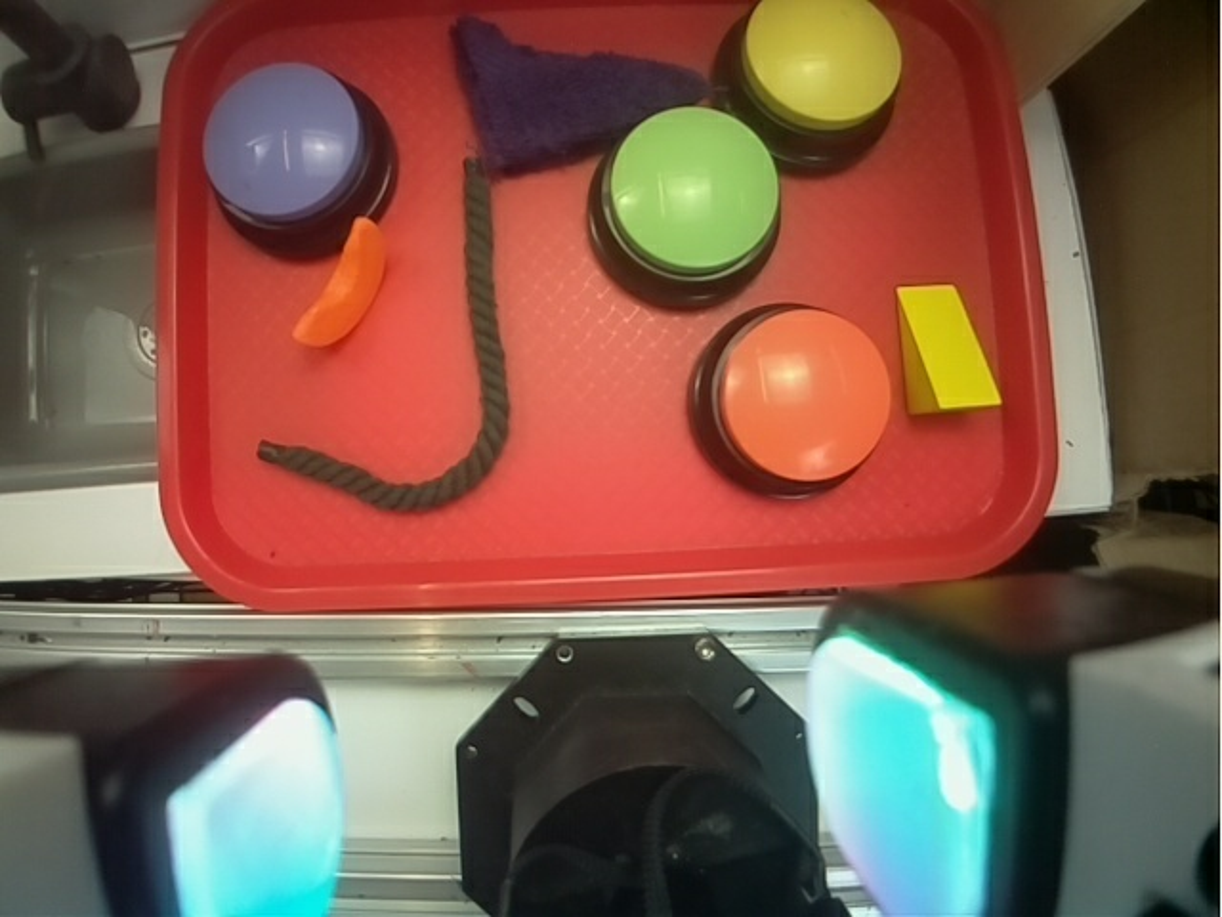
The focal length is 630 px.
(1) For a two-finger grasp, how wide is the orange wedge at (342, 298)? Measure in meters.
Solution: approximately 0.021 meters
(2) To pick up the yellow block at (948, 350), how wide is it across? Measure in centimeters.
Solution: approximately 3.7 centimeters
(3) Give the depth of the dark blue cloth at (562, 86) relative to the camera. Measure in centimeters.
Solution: approximately 27.8 centimeters
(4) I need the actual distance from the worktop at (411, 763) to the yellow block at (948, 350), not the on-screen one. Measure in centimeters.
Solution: approximately 30.4 centimeters
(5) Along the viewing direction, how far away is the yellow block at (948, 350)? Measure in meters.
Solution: approximately 0.280 meters
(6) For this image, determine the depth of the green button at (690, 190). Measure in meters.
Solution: approximately 0.256 meters
